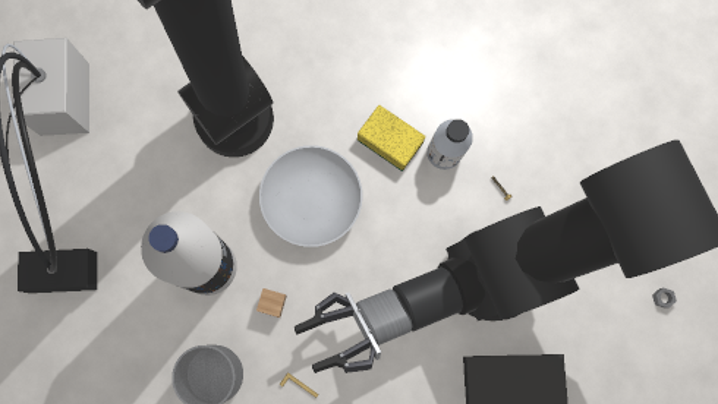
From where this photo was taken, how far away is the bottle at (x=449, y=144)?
About 103.5 cm.

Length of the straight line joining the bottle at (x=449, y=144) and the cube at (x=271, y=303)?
About 34.0 cm.

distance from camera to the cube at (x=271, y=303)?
About 104.7 cm.

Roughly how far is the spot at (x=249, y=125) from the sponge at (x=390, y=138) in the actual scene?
About 21.2 cm.

